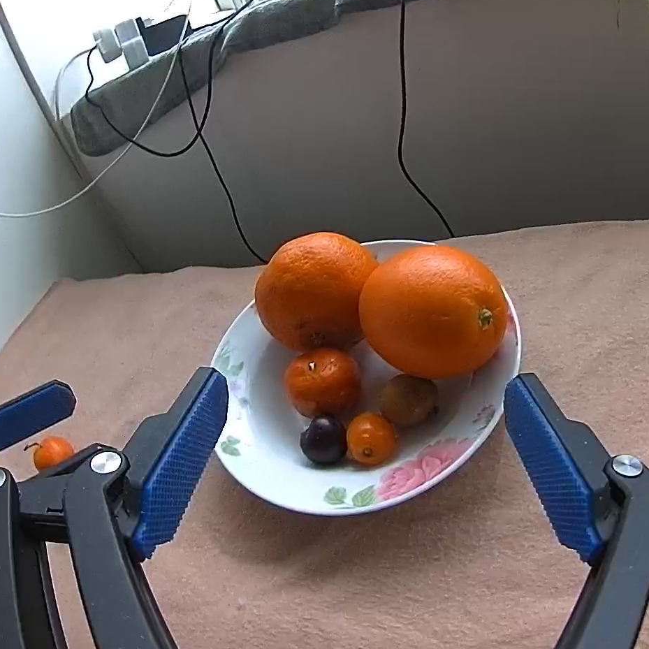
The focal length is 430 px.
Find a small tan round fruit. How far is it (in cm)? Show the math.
Position in the image: (408, 400)
Endpoints: (378, 400), (436, 400)
Apparent size = 436 - 378 = 58 px
True size: about 2.8 cm
Depth = focal length * true size / apparent size = 430 * 2.8 / 58 = 20.8 cm
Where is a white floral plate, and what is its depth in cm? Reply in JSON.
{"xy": [260, 454], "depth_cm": 20.4}
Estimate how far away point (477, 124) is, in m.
0.388
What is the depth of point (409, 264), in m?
0.192
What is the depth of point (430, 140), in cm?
40.8
